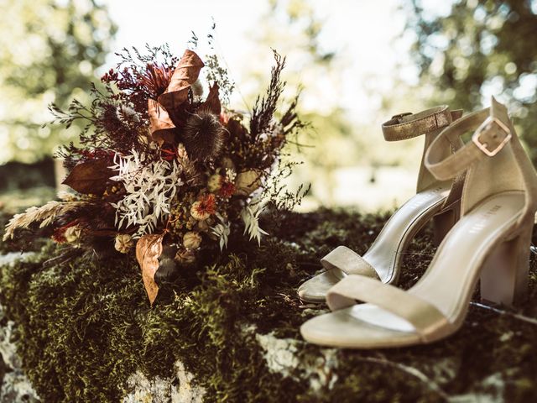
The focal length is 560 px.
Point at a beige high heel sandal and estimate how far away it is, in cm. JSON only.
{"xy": [404, 218], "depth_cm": 59.5}
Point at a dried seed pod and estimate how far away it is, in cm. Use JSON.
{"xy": [203, 136], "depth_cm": 52.3}
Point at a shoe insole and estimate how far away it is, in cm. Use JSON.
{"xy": [454, 262], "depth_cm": 46.5}
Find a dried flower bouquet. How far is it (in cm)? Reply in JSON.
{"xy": [168, 164], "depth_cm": 53.5}
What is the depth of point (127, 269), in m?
0.632
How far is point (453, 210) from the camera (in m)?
0.587
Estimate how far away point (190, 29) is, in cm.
55.2
